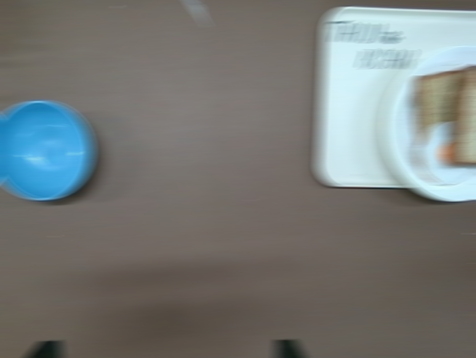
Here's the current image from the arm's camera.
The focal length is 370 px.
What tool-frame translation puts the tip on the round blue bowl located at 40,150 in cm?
21.3 cm left, 11.6 cm up and 37.9 cm forward

